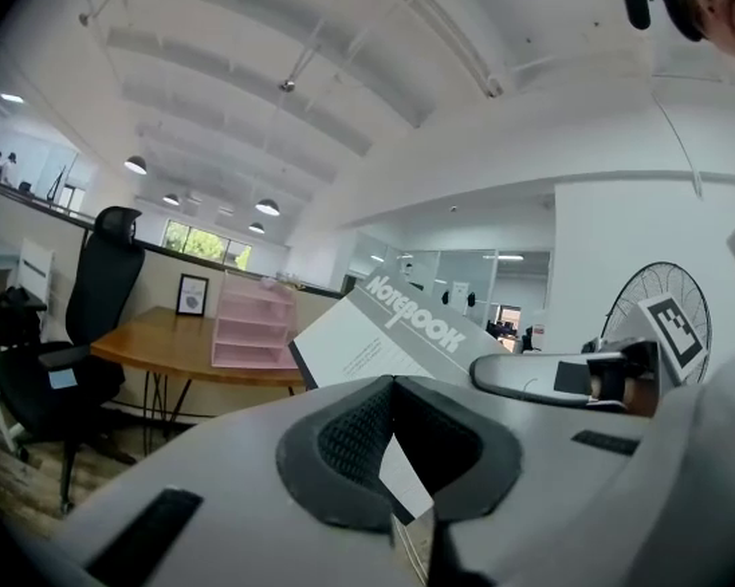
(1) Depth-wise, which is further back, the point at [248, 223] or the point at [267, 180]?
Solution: The point at [248, 223]
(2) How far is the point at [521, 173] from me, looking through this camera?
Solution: Around 1.1m
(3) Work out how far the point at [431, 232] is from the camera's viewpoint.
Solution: Around 4.1m
